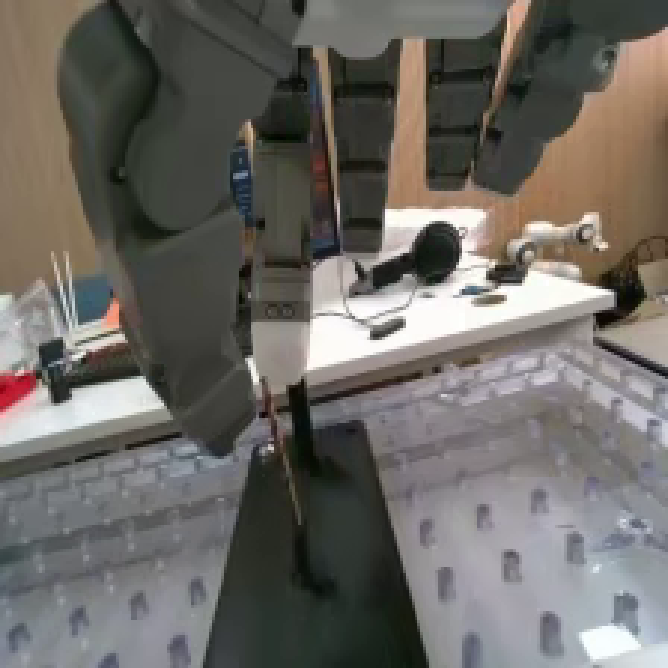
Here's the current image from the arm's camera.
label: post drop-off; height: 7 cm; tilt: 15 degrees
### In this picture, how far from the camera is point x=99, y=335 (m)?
Around 1.158 metres

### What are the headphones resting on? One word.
Desk

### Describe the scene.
A grey robotic hand reaches down from the top of the view over a black plate with upright black posts, set on a clear plastic surface with rows of small pegs. Behind it is a white desk with black headphones, cables and other small items. A white robot arm and a wood-panelled wall are in the background.

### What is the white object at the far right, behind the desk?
A white robot arm

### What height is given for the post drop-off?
7 cm

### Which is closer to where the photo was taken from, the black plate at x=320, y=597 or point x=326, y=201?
The black plate at x=320, y=597

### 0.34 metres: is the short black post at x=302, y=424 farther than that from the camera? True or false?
False

